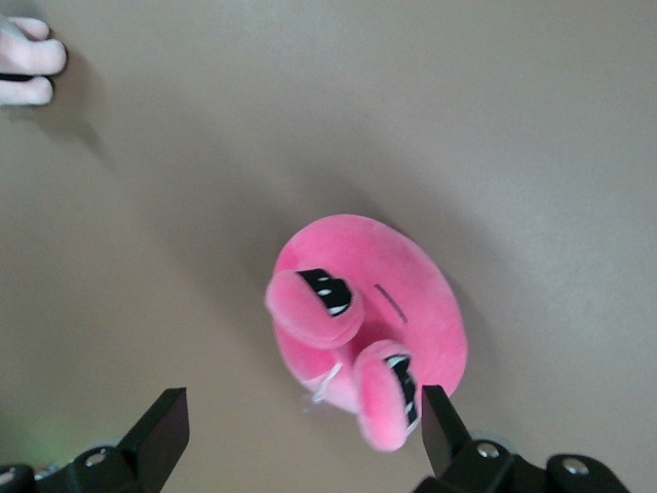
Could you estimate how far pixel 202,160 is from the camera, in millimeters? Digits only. 472
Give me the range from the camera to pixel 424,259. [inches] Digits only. 13.0
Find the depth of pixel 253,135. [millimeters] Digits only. 447
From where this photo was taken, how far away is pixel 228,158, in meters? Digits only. 0.460
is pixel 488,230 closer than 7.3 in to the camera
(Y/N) N
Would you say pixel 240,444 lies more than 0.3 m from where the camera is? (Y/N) Y
